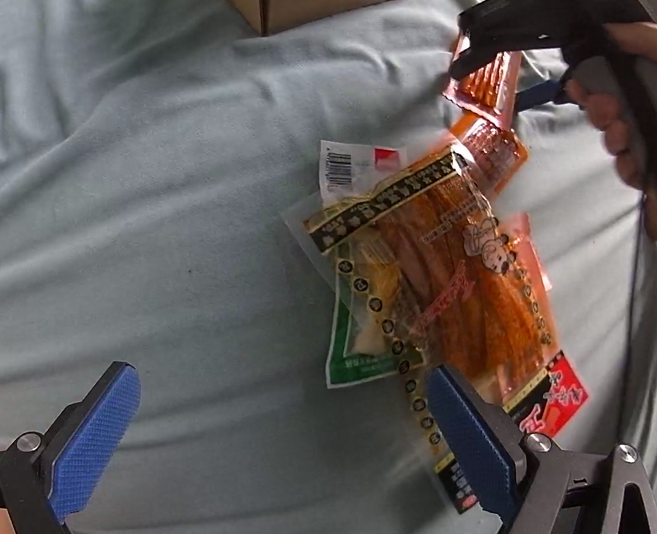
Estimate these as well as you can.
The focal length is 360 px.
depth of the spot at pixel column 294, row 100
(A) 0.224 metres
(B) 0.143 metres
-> (A)
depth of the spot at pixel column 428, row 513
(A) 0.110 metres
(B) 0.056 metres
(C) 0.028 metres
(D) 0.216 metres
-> (D)
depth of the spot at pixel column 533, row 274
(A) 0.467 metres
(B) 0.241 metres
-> (B)
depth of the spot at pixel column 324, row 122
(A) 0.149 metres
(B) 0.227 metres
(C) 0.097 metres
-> (B)
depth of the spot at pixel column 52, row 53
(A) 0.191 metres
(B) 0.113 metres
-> (A)
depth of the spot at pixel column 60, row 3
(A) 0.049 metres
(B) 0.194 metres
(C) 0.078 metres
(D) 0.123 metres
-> (B)
